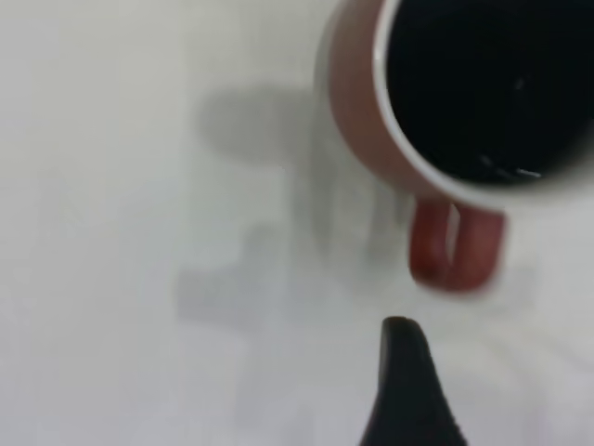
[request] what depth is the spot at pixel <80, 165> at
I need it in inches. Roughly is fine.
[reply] 10 in
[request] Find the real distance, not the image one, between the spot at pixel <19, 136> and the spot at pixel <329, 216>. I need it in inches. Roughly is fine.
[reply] 5 in
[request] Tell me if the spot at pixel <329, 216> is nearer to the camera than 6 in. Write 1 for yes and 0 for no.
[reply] 0
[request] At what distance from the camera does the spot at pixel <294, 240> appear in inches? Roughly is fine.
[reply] 10 in
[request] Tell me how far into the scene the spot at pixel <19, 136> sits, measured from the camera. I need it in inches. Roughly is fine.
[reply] 10 in
